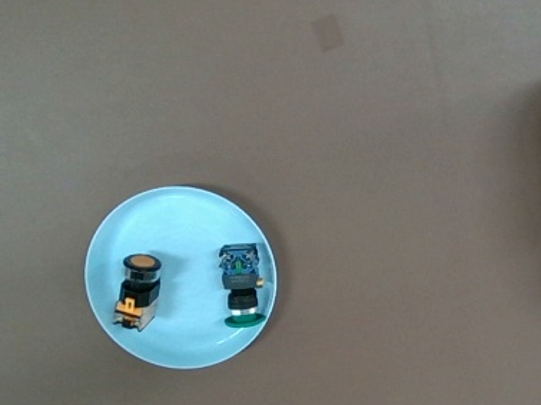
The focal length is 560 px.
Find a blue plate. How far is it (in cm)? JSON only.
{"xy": [181, 225], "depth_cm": 54.2}
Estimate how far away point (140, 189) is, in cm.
53.7
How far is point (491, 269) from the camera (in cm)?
56.7
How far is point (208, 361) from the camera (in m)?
0.554
